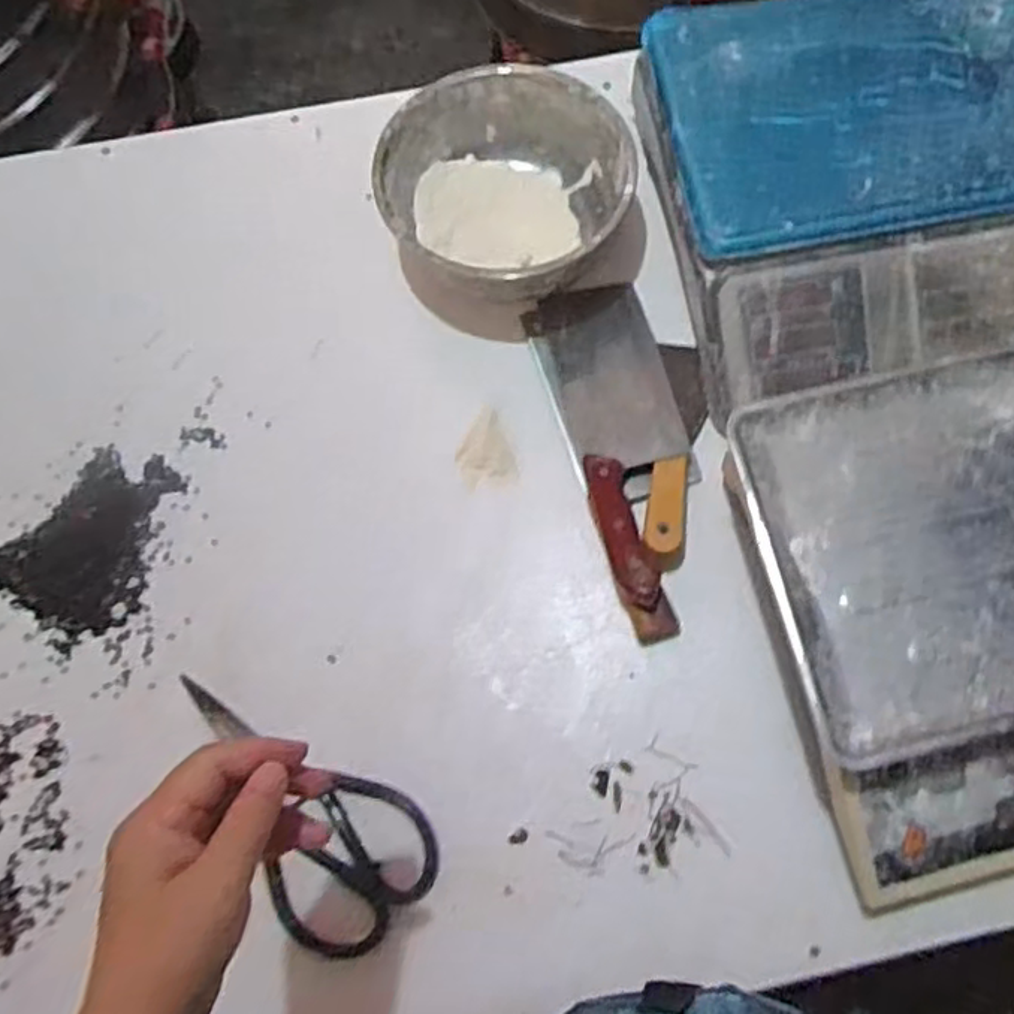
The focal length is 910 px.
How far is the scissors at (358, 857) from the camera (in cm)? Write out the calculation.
Opposite edges: (201, 685), (312, 952)
Real span parallel to the image plane ~ 19.9 cm
Span in the image = sqrt((312 - 201)**2 + (952 - 685)**2) = 289 px
Depth = focal length * real span / span in the image = 910 * 19.9 / 289 = 62.7 cm
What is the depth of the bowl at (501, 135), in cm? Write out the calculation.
Opposite edges: (371, 183), (637, 183)
Real span parallel to the image plane ~ 22.0 cm
Span in the image = 637 - 371 = 266 px
Depth = focal length * real span / span in the image = 910 * 22.0 / 266 = 75.3 cm
